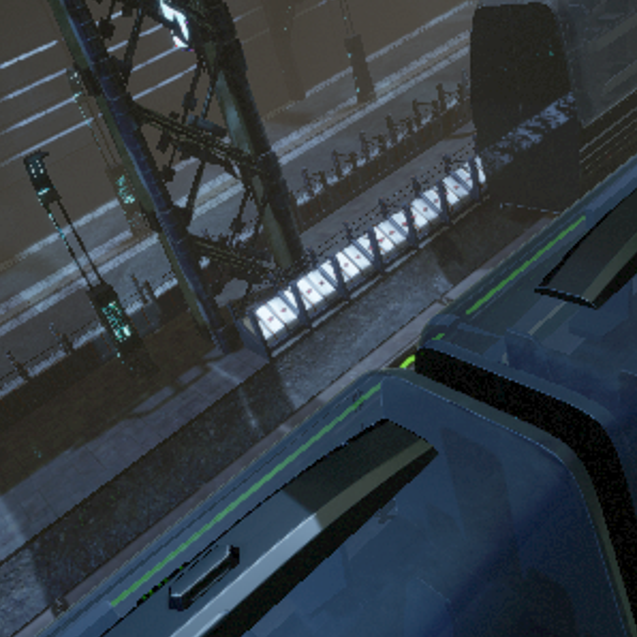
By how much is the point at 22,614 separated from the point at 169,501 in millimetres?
3302

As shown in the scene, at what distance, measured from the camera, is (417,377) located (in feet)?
19.3

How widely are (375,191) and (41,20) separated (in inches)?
528

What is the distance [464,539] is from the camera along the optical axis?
6762 mm

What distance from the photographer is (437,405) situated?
5719 mm

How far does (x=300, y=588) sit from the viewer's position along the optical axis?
583 cm

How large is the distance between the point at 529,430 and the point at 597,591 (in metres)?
1.53

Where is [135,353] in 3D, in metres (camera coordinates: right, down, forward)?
(-4.19, 0.82, 15.27)

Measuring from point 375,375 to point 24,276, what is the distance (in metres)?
14.6

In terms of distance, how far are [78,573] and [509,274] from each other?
37.9ft

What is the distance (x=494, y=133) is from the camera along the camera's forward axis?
16.5m

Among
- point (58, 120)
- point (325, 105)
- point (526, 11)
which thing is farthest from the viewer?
point (325, 105)

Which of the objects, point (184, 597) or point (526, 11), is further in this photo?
point (526, 11)

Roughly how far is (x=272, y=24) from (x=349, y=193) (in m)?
12.2

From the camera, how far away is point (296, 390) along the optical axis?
49.3ft

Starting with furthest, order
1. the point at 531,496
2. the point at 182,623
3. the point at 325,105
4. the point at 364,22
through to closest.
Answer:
1. the point at 364,22
2. the point at 325,105
3. the point at 531,496
4. the point at 182,623

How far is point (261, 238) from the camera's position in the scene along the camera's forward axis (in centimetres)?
1888

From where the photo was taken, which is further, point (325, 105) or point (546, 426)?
point (325, 105)

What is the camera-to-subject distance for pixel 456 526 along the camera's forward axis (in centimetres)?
675

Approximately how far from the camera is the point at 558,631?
20.8 ft

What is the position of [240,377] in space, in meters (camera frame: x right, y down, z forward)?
(-1.74, 1.30, 14.78)

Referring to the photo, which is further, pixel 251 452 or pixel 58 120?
pixel 58 120

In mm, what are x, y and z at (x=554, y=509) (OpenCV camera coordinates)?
(1778, 1464, 5265)
